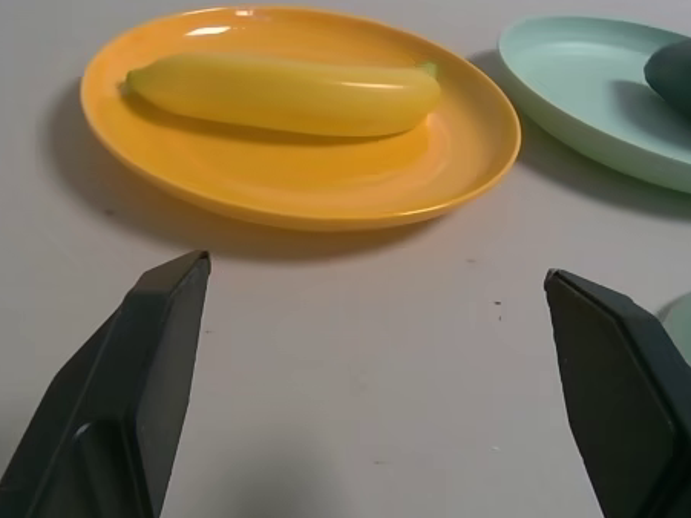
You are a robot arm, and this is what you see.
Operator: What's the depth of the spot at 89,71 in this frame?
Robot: 9.9 in
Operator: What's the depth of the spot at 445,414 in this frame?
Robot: 6.8 in
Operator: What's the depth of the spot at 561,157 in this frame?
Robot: 11.1 in
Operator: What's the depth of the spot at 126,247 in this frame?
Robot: 8.2 in
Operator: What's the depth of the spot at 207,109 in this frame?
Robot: 10.2 in
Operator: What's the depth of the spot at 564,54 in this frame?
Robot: 13.9 in
